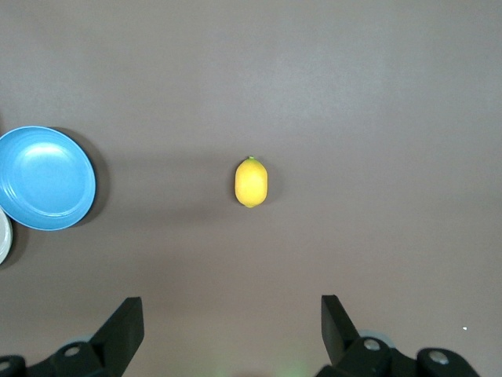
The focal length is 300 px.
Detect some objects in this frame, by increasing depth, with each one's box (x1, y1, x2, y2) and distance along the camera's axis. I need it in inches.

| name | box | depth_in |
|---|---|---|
| yellow lemon | [235, 156, 267, 208] | 20.8 |
| blue plate | [0, 126, 96, 231] | 22.6 |
| white plate | [0, 208, 13, 264] | 23.0 |

